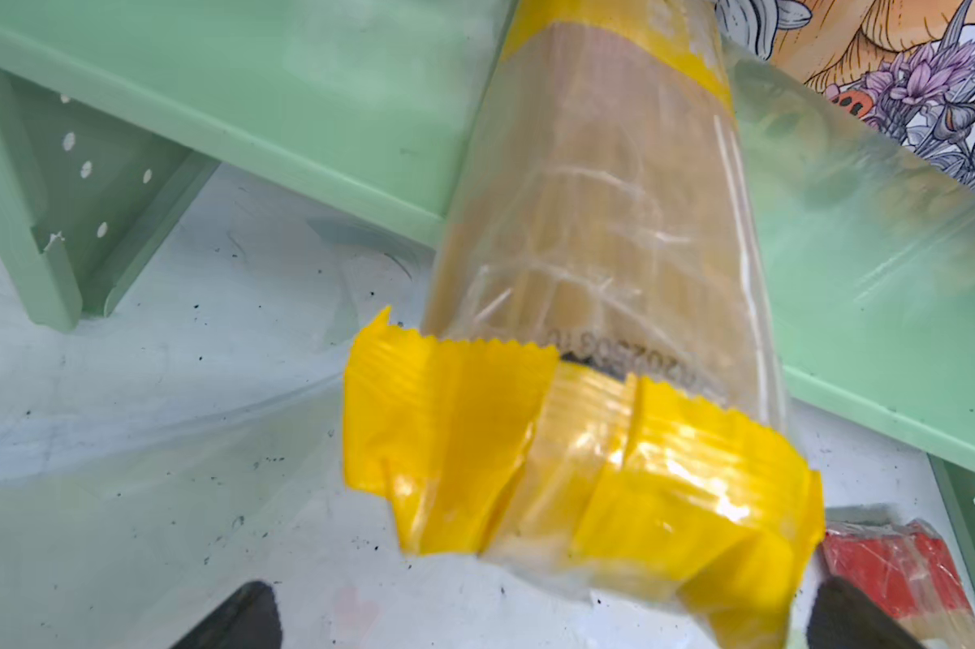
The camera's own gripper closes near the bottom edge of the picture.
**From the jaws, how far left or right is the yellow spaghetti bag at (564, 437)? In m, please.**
0.003 m to the right

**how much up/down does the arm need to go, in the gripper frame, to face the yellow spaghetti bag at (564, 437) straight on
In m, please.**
0.039 m up

